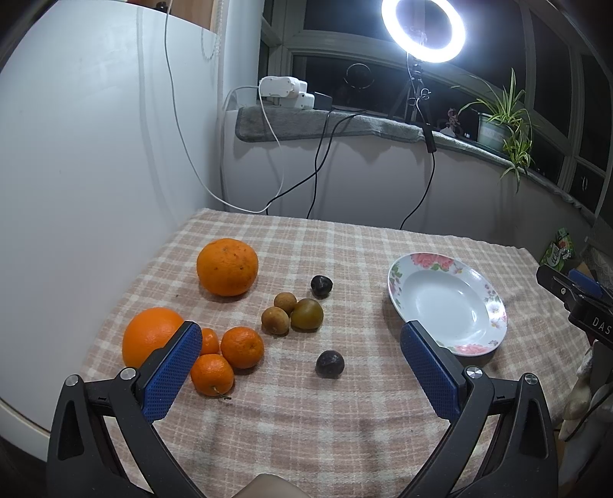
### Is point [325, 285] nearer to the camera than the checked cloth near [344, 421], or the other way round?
checked cloth near [344, 421]

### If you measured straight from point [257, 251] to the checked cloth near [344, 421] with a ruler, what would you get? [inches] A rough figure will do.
10

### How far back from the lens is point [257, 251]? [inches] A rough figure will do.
13

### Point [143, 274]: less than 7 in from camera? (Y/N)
N

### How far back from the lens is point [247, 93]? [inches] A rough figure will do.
22

